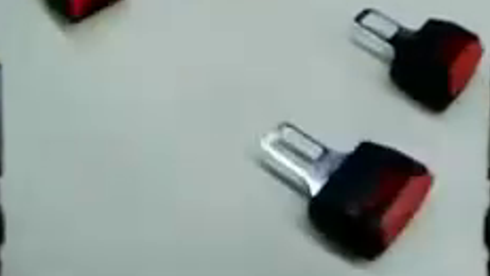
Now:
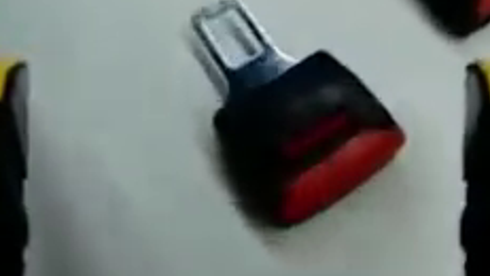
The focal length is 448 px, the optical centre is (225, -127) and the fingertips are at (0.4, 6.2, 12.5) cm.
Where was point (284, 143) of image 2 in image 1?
[357, 208]
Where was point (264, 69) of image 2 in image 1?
[329, 161]
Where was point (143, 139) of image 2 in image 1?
[251, 236]
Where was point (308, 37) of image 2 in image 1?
[346, 135]
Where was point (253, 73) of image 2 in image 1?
[324, 165]
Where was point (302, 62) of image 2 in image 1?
[355, 150]
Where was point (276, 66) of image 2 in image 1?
[338, 157]
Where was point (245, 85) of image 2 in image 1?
[322, 174]
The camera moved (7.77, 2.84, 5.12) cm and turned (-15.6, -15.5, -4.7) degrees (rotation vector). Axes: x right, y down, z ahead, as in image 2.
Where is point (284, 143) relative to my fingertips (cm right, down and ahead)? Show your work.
Same point in image 1: (357, 208)
Lens distortion: too large to triangulate
Depth ≈ 11.2 cm
Right of the camera ≈ 1.7 cm
Down from the camera ≈ 7.8 cm
From the fingertips = (right, down, depth) - fingertips = (1.7, 7.8, 11.2) - (0.4, 6.2, 12.5) = (1.3, 1.6, -1.3) cm
Between the fingers? maybe
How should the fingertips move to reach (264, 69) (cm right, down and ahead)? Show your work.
Same point in image 1: (329, 161)
Lens distortion: too large to triangulate
Depth ≈ 14.6 cm
Right of the camera ≈ 1.3 cm
Down from the camera ≈ 6.9 cm
From the fingertips = (right, down, depth) - fingertips = (1.3, 6.9, 14.6) - (0.4, 6.2, 12.5) = (0.9, 0.7, 2.1) cm
Between the fingers? no
